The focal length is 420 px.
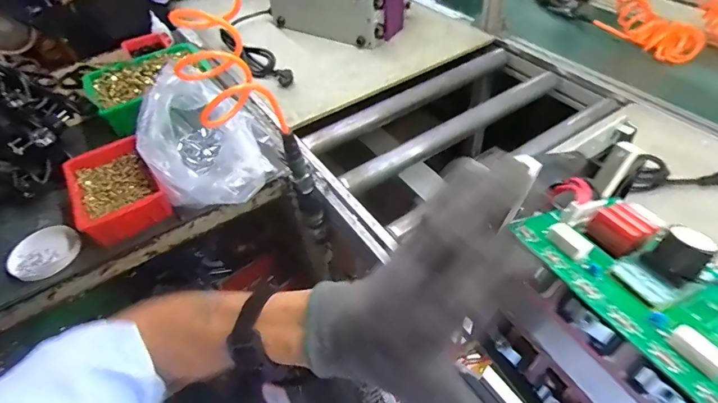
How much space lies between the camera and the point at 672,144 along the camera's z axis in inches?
30.31

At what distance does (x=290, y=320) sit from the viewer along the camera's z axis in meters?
0.311

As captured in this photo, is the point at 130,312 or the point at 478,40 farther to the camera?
the point at 478,40

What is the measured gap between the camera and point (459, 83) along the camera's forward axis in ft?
3.371

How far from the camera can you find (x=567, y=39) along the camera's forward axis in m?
1.184

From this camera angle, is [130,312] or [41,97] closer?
[130,312]

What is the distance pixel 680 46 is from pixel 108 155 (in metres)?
1.207

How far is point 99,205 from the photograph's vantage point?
694 mm

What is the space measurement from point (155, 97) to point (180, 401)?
0.891m

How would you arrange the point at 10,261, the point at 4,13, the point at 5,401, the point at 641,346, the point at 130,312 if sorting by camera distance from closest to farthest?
the point at 641,346 < the point at 5,401 < the point at 130,312 < the point at 10,261 < the point at 4,13

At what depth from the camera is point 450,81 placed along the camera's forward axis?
101.7 centimetres

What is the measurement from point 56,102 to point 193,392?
2.799 ft

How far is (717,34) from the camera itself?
0.989 meters

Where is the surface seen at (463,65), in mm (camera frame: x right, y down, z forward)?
(263, -341, 1046)

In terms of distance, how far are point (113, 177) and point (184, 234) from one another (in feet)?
0.615

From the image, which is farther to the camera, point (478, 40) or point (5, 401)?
point (478, 40)

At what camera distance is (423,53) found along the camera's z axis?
108.8 centimetres

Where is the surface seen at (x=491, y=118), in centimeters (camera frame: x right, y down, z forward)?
(29.3, -18.3, 91.9)

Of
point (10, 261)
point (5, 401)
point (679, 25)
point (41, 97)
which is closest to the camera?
point (5, 401)

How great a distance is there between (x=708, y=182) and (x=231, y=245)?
982 mm

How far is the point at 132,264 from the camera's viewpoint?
0.669 meters

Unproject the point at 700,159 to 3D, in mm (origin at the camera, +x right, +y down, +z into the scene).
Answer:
(607, -75, 740)

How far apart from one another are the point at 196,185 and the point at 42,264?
10.24 inches
